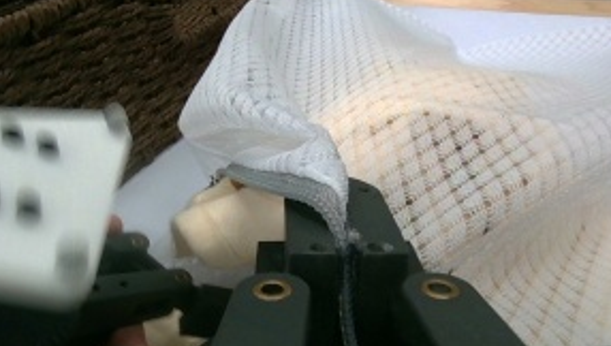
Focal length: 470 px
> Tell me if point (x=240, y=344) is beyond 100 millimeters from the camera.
No
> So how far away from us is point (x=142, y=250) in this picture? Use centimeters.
17.4
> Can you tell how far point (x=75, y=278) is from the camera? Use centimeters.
7.9
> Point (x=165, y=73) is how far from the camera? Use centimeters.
31.2
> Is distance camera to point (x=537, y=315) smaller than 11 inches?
Yes
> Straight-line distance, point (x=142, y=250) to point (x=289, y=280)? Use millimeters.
117
